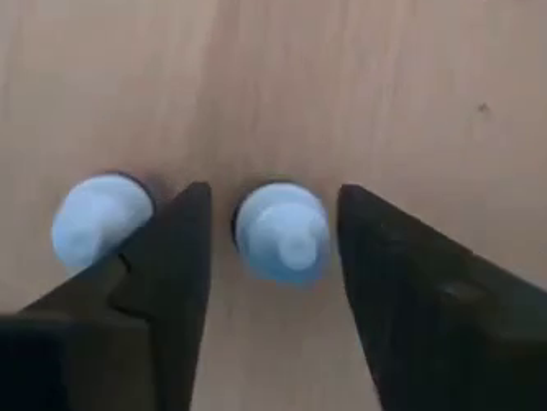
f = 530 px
camera-to-white-capped food coloring bottle at [280, 232] distance	10cm.
